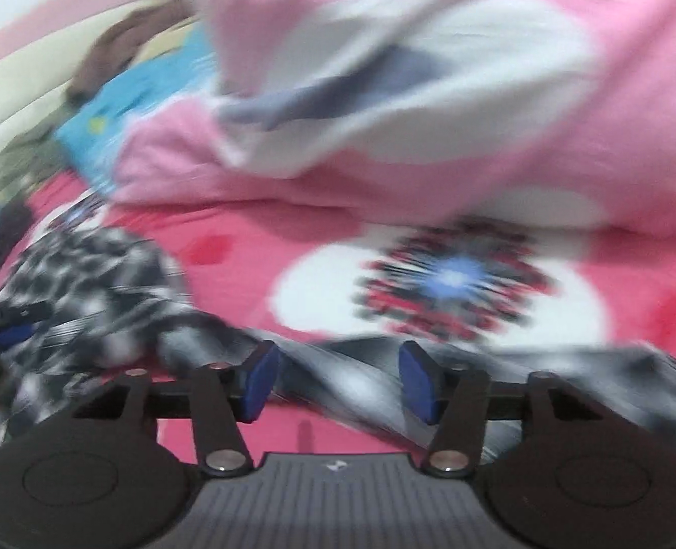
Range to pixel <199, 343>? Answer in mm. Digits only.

216

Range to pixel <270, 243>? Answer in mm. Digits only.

346

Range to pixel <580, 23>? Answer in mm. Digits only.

157

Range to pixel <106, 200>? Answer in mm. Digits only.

538

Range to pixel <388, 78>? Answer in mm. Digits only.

213

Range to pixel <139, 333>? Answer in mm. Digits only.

237

